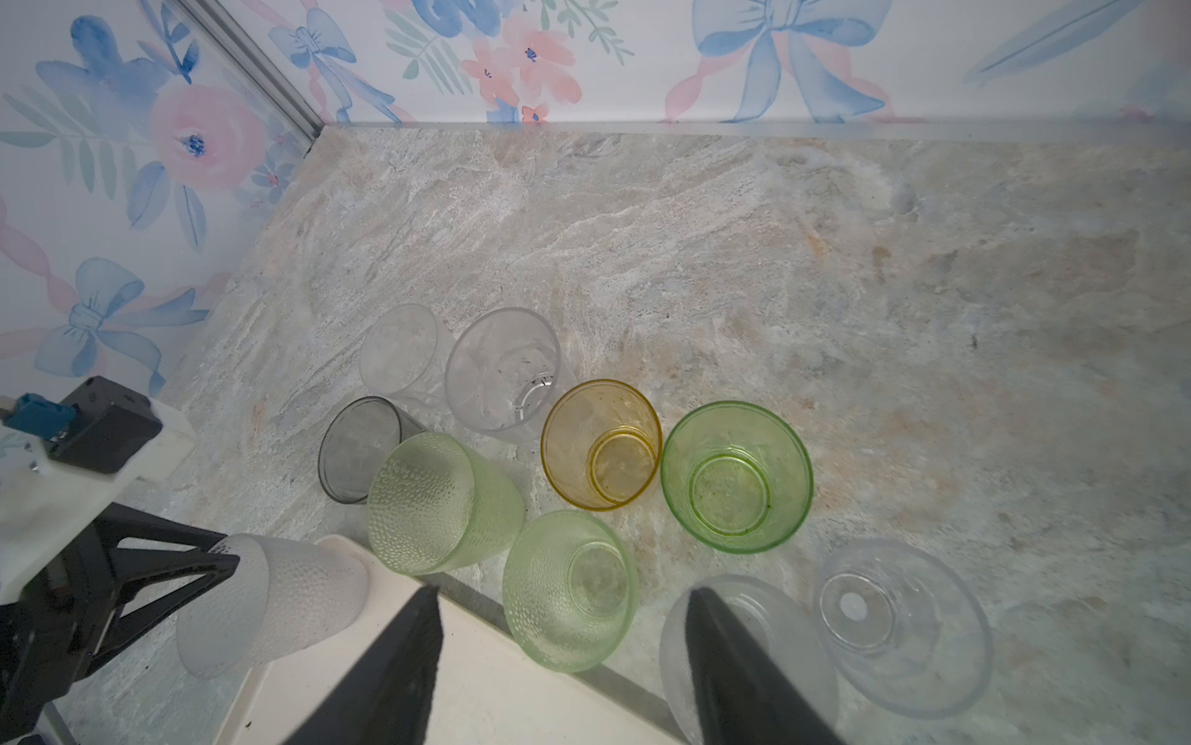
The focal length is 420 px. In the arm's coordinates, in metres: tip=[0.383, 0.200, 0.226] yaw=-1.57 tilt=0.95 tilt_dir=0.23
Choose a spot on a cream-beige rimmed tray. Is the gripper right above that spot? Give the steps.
Cream-beige rimmed tray: at (502, 699)
Where the gripper would land: (660, 592)
Offset right in the image ≈ -0.112 m
Offset up in the image ≈ -0.061 m
Image right, in the arm's axes = (cos(yaw), sin(yaw)) = (cos(-1.57), sin(-1.57)) = (0.001, -1.000)
Image up, in the arm's axes = (-sin(yaw), cos(yaw)) = (1.000, 0.001)
Move = offset right × image right + offset up × image up = -0.112 × (0.001, -1.000) + (-0.061) × (1.000, 0.001) = (-0.061, 0.112) m
Goal = tip + move = (0.383, 0.200) + (-0.061, 0.112) = (0.322, 0.312) m
Length of the move = √((-0.061)² + 0.112²) = 0.128 m
Lined up (within 0.02 m)? 0.128 ≥ 0.02, so no
